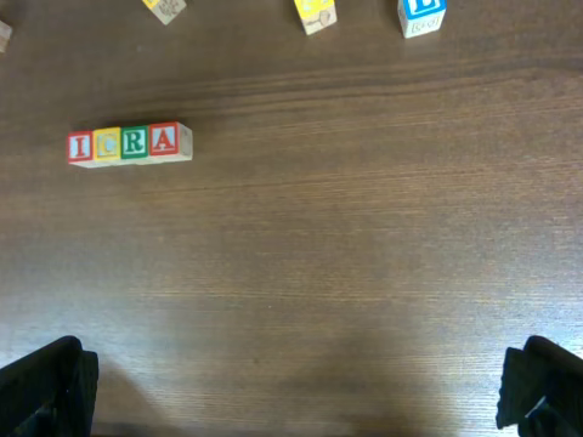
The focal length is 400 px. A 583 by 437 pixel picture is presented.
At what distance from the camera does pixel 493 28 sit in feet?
1.113

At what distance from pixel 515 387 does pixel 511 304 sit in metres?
0.276

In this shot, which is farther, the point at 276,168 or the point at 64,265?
the point at 64,265

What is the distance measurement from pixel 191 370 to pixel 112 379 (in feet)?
0.298

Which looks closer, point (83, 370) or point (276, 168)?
point (83, 370)

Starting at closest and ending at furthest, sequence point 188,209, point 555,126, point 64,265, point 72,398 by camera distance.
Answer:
point 72,398
point 555,126
point 188,209
point 64,265

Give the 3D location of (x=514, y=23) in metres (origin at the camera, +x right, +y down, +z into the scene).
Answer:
(0.188, -0.165, 0.336)

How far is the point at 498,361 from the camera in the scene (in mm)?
330

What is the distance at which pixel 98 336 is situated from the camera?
40.7 centimetres

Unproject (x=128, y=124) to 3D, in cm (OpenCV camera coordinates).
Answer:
(-17.2, -9.9, 40.8)

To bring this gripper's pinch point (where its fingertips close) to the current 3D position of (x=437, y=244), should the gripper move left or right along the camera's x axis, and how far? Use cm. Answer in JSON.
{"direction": "right", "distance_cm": 12.9}

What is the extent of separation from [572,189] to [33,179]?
0.528m

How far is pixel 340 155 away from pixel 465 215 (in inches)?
4.68

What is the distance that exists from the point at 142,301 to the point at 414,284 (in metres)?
0.266

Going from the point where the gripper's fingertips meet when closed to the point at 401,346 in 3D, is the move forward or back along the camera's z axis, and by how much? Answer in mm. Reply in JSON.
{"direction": "forward", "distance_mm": 251}

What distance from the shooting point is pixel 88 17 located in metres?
0.426

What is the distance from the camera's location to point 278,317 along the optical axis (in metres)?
0.369

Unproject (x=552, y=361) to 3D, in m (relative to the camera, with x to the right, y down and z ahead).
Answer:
(0.051, 0.028, 0.079)

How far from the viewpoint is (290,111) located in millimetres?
373

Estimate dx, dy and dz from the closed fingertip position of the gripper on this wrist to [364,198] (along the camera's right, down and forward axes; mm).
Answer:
(69, -53, 262)

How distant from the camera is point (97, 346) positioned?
0.407 meters

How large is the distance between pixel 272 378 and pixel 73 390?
307mm

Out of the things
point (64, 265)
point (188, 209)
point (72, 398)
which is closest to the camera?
point (72, 398)

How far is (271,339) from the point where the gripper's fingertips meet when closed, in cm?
28.6

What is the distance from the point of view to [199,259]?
1.273ft

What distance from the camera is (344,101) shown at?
0.364m

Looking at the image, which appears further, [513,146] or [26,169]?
[26,169]
